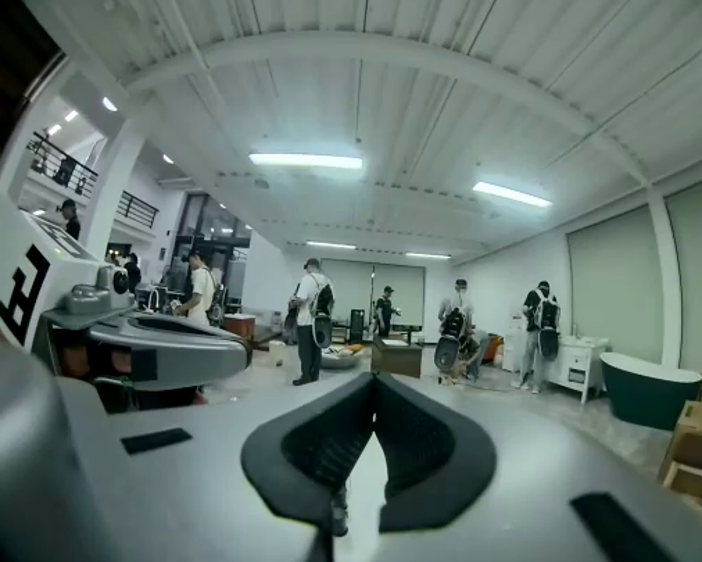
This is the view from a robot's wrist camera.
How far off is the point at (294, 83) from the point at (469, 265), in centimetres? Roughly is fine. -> 601 cm.
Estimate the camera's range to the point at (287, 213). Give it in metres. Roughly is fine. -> 4.21 m.
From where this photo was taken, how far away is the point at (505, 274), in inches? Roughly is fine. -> 162 in.
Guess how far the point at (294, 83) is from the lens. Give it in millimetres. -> 1350 mm.
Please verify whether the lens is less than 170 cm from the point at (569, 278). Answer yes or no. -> No.
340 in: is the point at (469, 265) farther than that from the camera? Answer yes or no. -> No.
